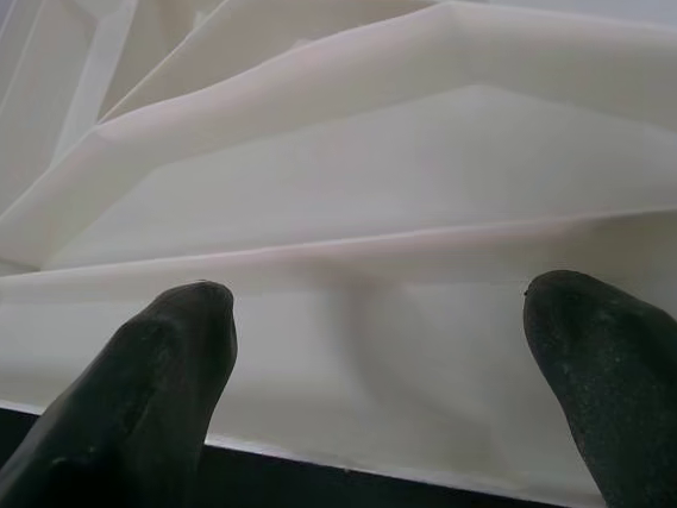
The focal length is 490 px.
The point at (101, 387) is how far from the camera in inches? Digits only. 2.4
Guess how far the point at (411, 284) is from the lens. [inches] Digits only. 4.9
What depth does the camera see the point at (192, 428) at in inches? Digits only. 3.0
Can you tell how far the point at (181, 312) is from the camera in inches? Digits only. 3.0
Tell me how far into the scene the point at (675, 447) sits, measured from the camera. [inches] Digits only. 2.3
